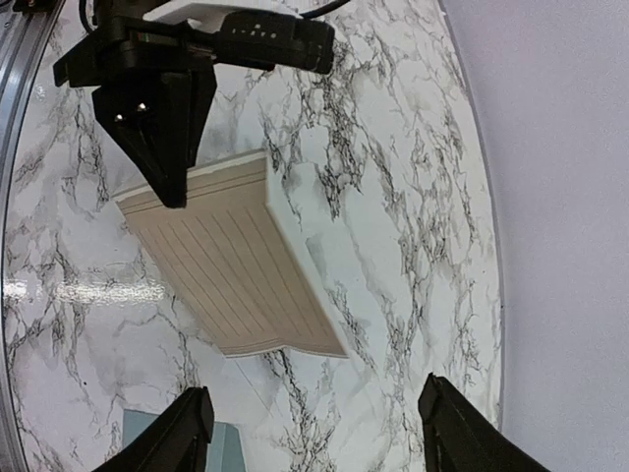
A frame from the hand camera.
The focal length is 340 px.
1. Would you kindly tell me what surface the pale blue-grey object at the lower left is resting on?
On the white marble-patterned surface.
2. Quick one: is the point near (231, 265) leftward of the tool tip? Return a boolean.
True
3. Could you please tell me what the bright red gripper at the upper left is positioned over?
The gripper at the upper left is actually black, and it is over a beige item with lines on it.
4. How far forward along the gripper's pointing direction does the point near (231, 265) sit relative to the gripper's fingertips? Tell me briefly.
About 13.0 cm along the axis.
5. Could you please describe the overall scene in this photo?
A wrist or gripper camera looks down at a white surface with grey marble veining, with dark gripper fingers at the bottom edge. A black robotic gripper reaches in from the upper left over a beige, lined, folded-looking item. A pale blue-grey object is partly visible at the lower left, and a plain pale area fills the right side.
